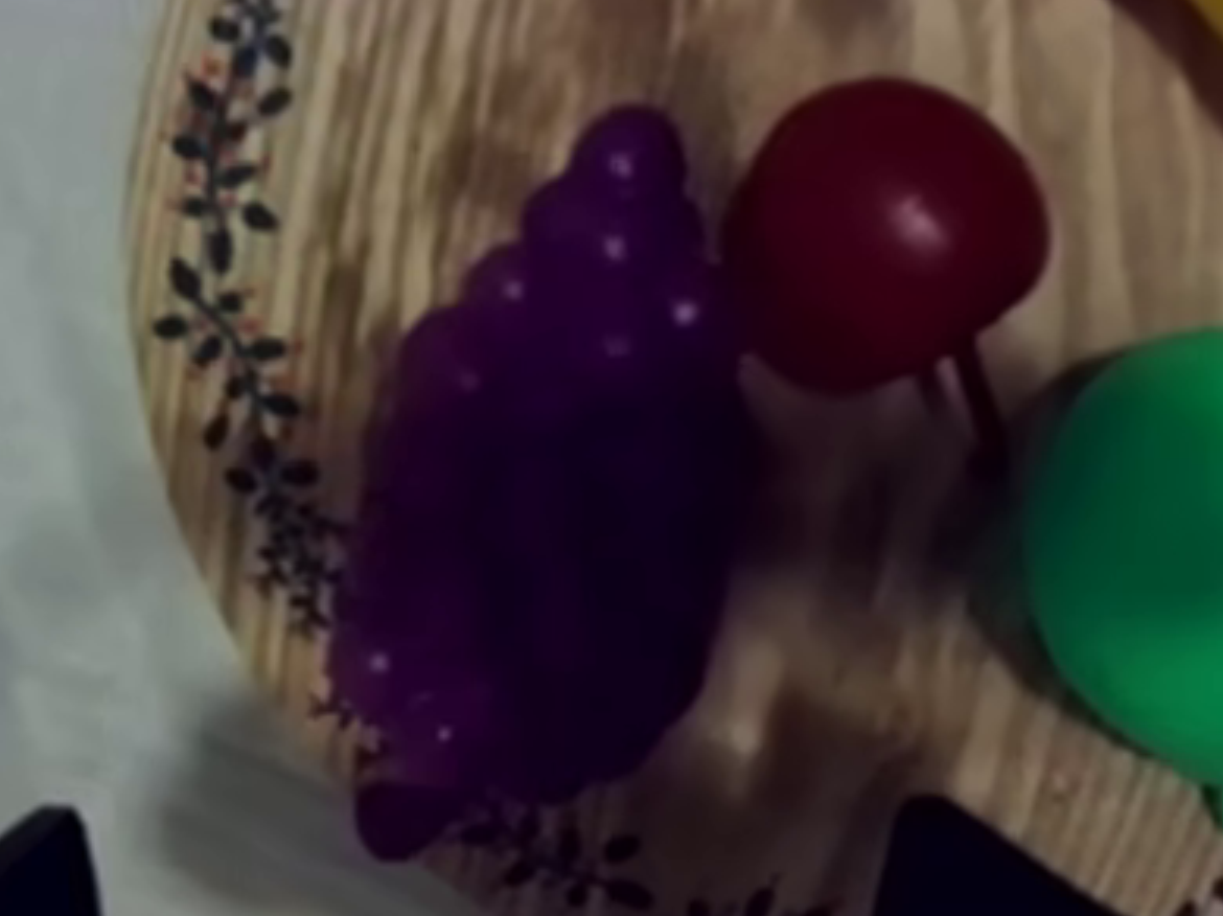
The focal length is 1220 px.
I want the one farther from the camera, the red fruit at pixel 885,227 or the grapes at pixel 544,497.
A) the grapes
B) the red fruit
A
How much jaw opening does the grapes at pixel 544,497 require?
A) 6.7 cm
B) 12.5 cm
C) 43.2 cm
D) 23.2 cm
A
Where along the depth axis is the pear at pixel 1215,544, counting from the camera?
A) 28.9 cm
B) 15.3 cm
B
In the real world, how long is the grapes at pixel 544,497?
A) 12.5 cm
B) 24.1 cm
A
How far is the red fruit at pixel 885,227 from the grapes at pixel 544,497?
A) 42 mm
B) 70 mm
B
